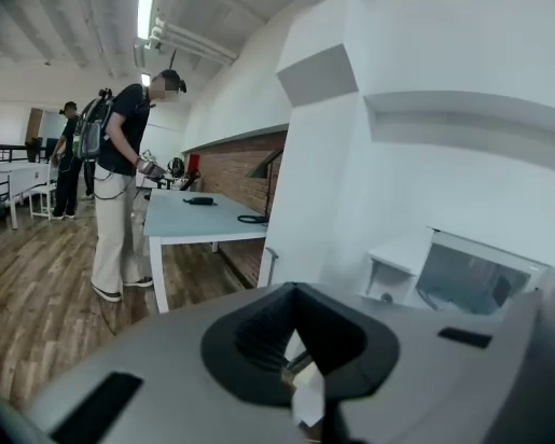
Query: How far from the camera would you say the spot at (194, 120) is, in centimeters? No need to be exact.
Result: 320cm
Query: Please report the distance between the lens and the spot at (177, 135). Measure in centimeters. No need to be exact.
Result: 404cm
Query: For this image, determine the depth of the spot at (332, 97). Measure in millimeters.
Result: 583mm
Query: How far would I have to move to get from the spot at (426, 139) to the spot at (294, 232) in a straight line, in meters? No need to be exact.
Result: 0.72m
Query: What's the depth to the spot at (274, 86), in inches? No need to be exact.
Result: 39in
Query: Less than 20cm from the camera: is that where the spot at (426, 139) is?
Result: nope
